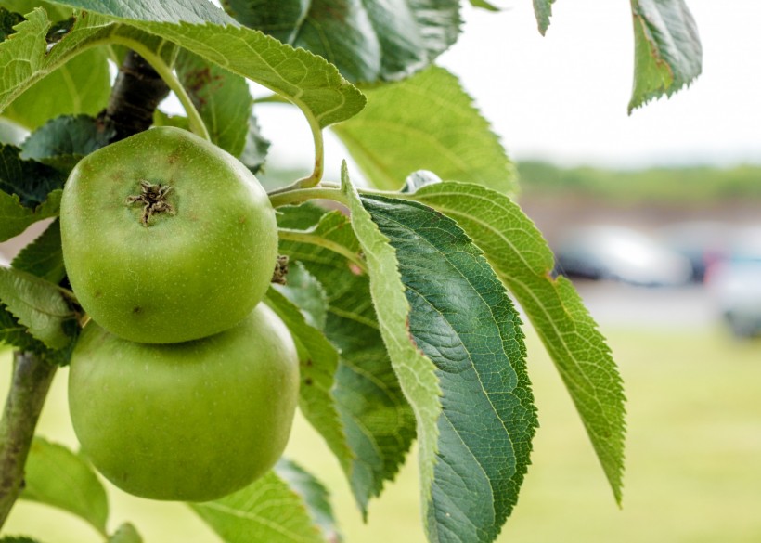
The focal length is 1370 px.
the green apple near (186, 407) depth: 42.7 centimetres
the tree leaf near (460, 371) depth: 40.5 centimetres
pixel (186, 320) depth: 41.1 centimetres
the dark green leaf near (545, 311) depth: 46.0 centimetres
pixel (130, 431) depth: 42.7 centimetres
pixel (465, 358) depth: 40.8 centimetres
